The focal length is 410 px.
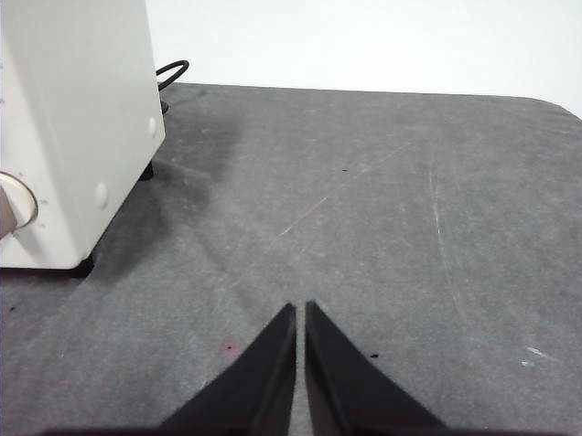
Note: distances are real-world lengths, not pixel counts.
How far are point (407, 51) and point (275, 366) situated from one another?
0.664 m

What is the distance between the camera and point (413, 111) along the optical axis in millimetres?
614

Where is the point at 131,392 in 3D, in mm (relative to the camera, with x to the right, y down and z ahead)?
(-86, 95, 226)

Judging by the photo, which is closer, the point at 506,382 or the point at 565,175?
the point at 506,382

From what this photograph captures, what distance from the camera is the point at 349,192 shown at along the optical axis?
411 mm

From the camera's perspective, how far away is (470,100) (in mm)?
674

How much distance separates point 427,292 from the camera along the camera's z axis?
0.297 meters

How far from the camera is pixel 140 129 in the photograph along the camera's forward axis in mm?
351

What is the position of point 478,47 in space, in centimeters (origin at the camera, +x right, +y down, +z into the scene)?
(29.2, -26.6, 64.2)

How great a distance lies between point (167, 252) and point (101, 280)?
0.050 m

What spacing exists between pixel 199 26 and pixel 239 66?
82 mm

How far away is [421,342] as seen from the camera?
26.0 centimetres

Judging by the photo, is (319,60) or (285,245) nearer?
(285,245)

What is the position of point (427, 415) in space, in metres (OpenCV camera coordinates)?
(0.022, 0.032, 0.067)

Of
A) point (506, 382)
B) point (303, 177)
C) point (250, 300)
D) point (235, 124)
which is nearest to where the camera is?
point (506, 382)

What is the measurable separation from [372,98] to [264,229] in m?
0.400

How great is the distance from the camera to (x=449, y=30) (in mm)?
628

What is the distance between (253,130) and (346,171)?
0.495 ft

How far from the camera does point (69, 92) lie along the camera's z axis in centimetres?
23.8

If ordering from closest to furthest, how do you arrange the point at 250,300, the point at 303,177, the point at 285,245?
the point at 250,300 < the point at 285,245 < the point at 303,177

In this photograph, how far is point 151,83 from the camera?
1.222 feet

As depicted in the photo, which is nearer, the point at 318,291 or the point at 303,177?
the point at 318,291

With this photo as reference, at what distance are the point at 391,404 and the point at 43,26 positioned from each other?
23.8cm
